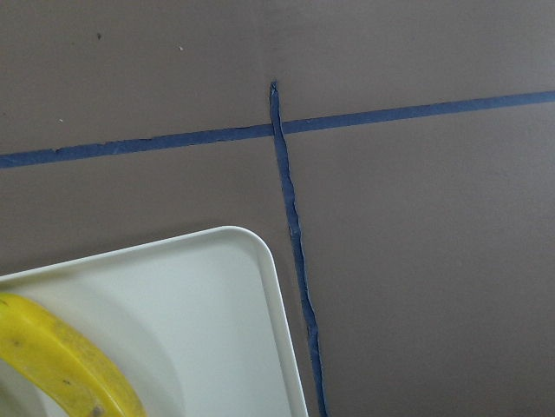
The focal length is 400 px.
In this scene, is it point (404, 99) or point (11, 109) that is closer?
point (11, 109)

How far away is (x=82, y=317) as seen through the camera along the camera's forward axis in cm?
29.1

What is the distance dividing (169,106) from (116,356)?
191 millimetres

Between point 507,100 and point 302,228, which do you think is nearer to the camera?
point 302,228

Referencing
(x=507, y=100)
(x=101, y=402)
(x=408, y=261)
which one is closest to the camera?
(x=101, y=402)

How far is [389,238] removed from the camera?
0.342m

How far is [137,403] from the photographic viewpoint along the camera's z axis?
28.3 centimetres

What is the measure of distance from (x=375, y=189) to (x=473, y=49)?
6.47 inches

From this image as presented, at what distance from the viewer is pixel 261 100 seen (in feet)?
1.072

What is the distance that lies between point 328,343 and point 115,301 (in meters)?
0.168

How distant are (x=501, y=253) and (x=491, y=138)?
104mm

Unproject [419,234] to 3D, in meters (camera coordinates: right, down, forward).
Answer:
(0.122, 0.020, 0.348)

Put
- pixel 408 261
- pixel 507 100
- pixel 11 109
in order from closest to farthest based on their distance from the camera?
pixel 11 109 < pixel 408 261 < pixel 507 100

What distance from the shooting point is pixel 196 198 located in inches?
12.30

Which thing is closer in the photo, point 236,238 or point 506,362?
point 236,238

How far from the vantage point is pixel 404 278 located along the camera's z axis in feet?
1.126

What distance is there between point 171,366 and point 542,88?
41.2 centimetres

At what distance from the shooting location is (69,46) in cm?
30.0

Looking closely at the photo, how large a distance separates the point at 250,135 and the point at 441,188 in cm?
17.4

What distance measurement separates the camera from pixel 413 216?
0.348 metres

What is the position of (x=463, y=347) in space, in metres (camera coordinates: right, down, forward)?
(0.161, 0.118, 0.350)

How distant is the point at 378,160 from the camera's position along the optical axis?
344mm

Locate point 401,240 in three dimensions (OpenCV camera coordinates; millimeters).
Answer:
(105, 25, 344)
